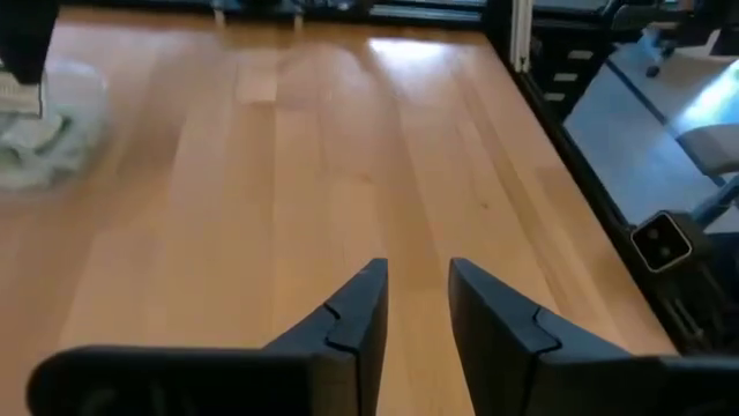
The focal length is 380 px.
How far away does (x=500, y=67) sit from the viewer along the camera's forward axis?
0.558 metres

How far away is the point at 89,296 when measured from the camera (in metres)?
0.265

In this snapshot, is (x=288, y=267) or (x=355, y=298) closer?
(x=355, y=298)

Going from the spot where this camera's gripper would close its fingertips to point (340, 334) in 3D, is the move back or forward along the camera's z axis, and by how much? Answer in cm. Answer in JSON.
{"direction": "back", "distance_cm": 4.5}

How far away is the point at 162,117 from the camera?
0.383 meters

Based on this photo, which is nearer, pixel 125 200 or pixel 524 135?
pixel 125 200

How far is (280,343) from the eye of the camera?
2.43 inches

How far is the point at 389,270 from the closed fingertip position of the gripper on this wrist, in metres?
0.209

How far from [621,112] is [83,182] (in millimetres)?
1979

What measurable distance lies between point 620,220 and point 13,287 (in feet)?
1.716

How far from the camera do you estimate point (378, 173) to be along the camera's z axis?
383mm

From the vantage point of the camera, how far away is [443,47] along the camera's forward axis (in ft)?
1.862

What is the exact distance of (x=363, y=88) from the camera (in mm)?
470

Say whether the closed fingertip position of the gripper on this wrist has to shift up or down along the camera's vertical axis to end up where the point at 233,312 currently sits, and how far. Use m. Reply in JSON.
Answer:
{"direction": "down", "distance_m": 0.056}

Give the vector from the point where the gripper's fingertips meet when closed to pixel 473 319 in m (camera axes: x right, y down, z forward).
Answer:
(0.012, 0.004, -0.030)

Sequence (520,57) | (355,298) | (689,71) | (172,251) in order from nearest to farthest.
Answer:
(355,298)
(172,251)
(520,57)
(689,71)

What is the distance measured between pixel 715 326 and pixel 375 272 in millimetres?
369

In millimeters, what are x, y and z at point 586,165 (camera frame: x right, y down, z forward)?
(244, -52, 424)

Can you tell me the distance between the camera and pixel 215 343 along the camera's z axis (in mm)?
259

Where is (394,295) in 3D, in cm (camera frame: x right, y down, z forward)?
(1.7, 6.8, 30.2)

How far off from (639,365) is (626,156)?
1774 millimetres

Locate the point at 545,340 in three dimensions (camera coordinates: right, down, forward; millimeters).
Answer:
(29, 21, 61)

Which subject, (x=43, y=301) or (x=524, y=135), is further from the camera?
(x=524, y=135)

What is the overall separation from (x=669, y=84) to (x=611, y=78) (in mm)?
265

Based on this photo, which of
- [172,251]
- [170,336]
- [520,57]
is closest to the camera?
[170,336]

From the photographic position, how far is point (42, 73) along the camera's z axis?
10.97 inches

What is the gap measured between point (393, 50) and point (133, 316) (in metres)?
0.459
